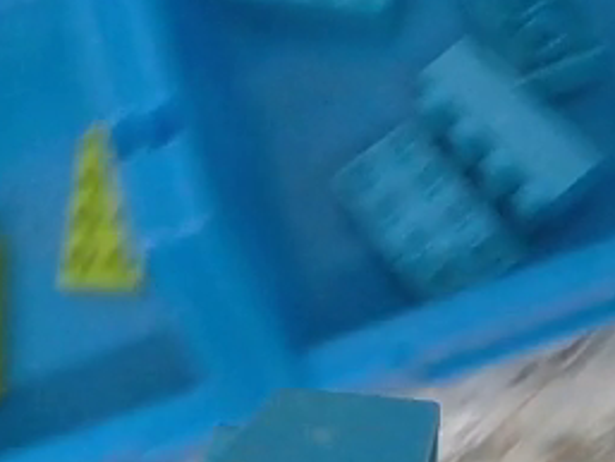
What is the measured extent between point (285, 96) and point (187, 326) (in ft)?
0.46

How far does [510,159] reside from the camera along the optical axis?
30.2 cm

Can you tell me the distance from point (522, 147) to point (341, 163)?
0.235 feet

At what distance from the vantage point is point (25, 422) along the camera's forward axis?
0.34 m

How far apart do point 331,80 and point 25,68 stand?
0.13 metres

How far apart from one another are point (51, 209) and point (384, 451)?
0.30 metres

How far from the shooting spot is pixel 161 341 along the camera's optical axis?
1.105ft

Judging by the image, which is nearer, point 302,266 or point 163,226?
point 163,226

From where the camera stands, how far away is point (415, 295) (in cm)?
32.0

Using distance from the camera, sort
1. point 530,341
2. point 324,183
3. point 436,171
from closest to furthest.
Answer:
point 530,341 → point 436,171 → point 324,183

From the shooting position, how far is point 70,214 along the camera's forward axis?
36.4 cm

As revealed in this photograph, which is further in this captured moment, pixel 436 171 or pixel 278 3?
pixel 278 3

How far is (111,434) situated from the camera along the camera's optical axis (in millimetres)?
272

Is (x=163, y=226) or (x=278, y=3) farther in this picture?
(x=278, y=3)

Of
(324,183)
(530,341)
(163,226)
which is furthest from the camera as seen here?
(324,183)

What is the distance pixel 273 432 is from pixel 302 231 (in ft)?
0.82

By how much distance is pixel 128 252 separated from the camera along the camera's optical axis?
0.34 metres

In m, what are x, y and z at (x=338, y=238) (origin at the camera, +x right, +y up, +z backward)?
(0.011, -0.003, -0.336)

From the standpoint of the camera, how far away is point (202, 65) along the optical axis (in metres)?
0.31

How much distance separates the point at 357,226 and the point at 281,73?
0.07m

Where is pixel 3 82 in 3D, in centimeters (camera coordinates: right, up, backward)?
(-12.8, 6.2, -39.5)

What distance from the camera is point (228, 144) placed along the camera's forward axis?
30.0cm

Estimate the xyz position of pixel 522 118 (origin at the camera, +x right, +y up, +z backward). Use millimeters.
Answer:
(69, 35, -305)
